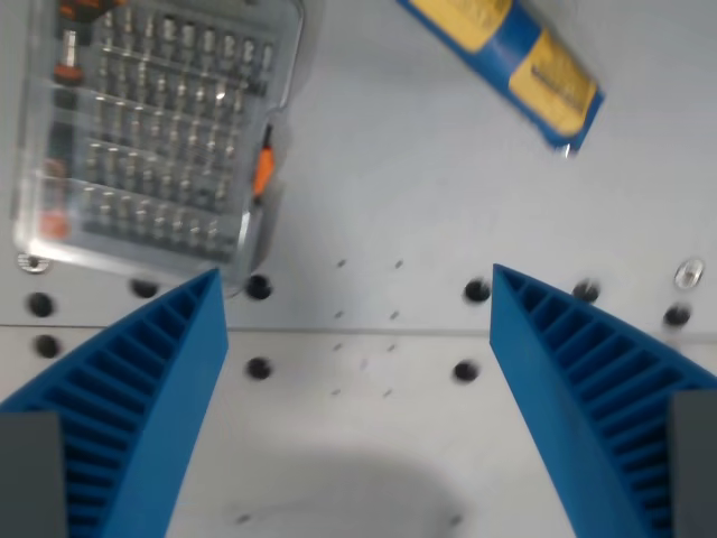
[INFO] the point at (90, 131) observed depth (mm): 367
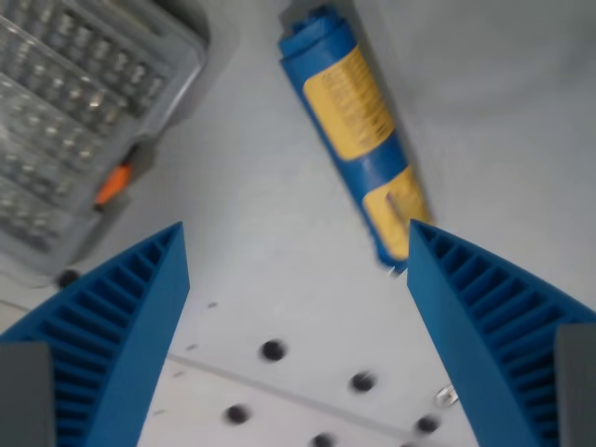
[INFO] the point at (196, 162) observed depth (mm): 328
